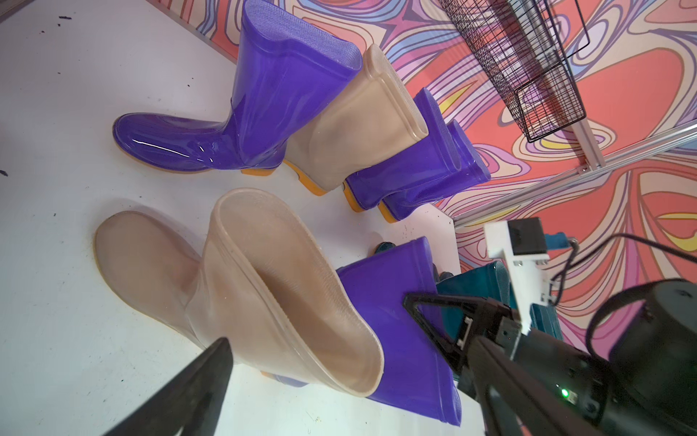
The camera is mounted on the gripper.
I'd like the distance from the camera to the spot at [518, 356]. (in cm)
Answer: 20.1 centimetres.
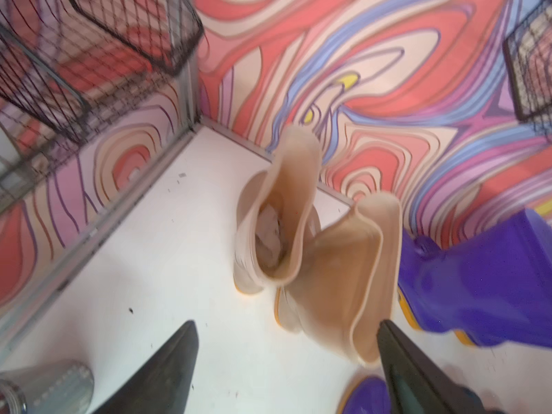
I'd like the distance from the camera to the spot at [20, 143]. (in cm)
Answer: 29.2 centimetres.
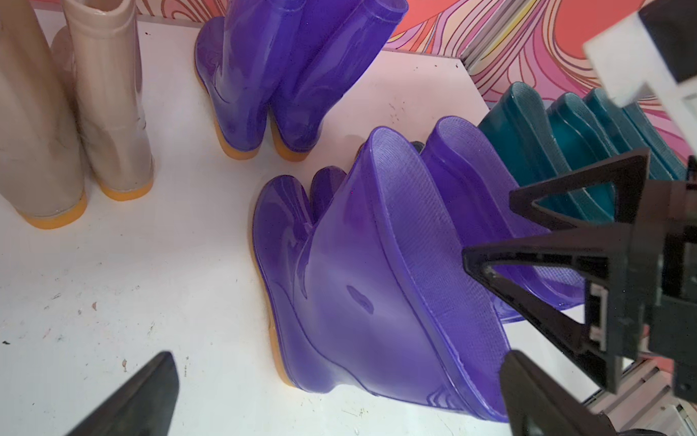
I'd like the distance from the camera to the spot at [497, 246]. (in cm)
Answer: 18.5 centimetres.
